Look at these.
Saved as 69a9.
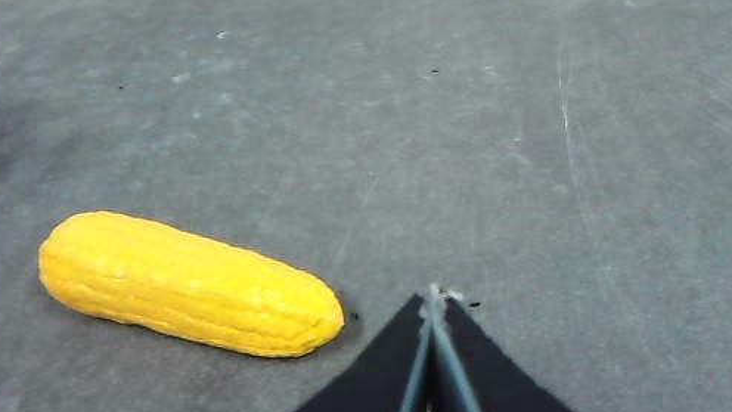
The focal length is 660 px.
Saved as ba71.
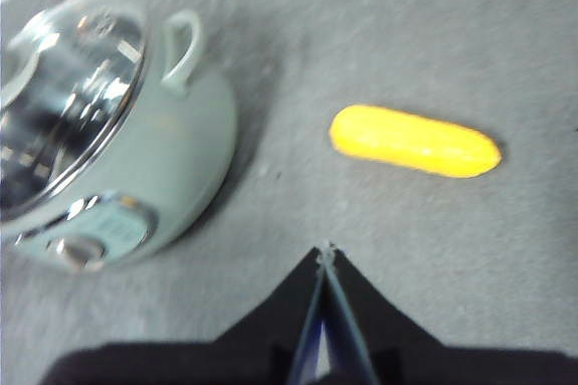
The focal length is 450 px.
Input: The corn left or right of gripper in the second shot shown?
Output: right
